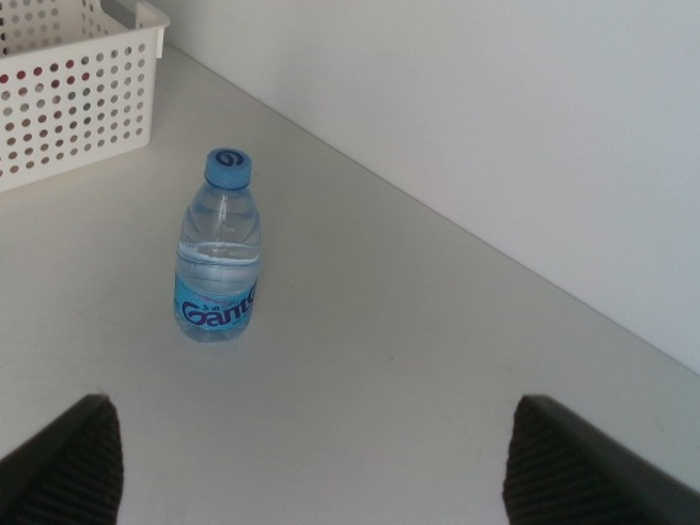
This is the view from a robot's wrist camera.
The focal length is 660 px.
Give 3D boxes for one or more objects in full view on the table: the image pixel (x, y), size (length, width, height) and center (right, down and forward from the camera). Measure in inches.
- blue water bottle: [218, 251]; [2.1, 1.9, 6.9]; [-3.9, 0.3, 19.2] in

